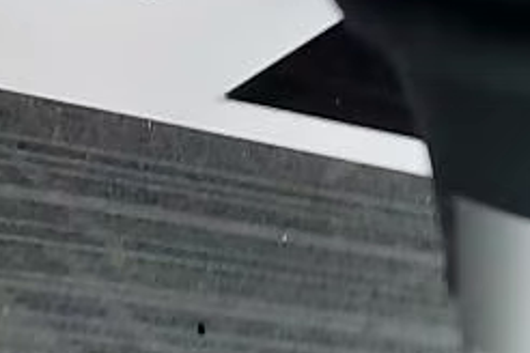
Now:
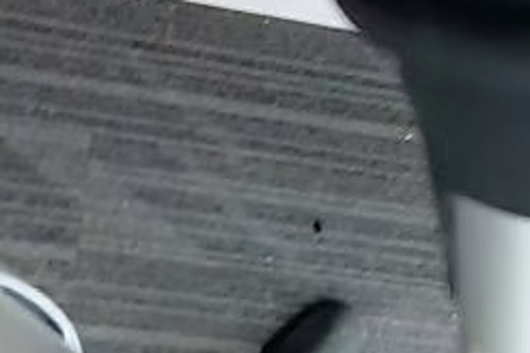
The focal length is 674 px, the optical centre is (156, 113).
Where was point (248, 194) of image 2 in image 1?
[133, 297]
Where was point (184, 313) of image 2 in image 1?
out of view
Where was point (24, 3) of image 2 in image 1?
out of view
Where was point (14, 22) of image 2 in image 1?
out of view
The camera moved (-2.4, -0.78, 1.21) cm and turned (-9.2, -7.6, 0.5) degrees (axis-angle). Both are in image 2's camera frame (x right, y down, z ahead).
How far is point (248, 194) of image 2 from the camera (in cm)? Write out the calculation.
Match in image 1: (133, 297)
Lens distortion: small
Without the rotation = (133, 297) rotated by (9.2, 7.6, -0.5) degrees = (223, 185)
Disparity in x = 223 - 248 = -25 px
Pixels from centre = 223 - 156 = 67 px
Depth = (focal length * move right - pixels from centre * move ahead) / disparity = (674 * (-2.4) - 67 * 1.21) / (-25) = (-1617.6 - 81.07) / (-25) = -1698.67 / (-25) = 67.9 cm
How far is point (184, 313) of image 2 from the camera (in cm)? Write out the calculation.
Match in image 1: out of view, so can't triangulate
Depth by eye ~ 65.5 cm
